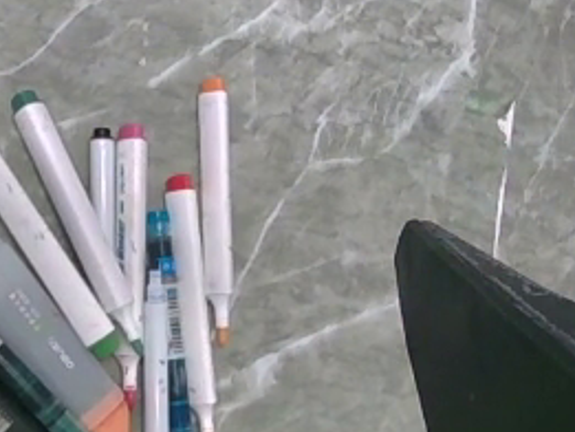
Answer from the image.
[INFO] depth to the point at [327, 430]: 38.6 centimetres
[INFO] distance camera to the point at [58, 58]: 34.5 centimetres
[INFO] the point at [494, 212] to the point at [459, 142] straight line: 3.9 centimetres
[INFO] the point at [558, 336]/the point at [494, 212] closer to camera: the point at [558, 336]
[INFO] the point at [364, 137] depth: 41.6 centimetres
[INFO] the point at [331, 146] range from camera: 40.6 centimetres
[INFO] true distance the point at [58, 58] to the point at [364, 137]: 15.1 centimetres
[INFO] camera range to the point at [459, 142]: 44.4 centimetres
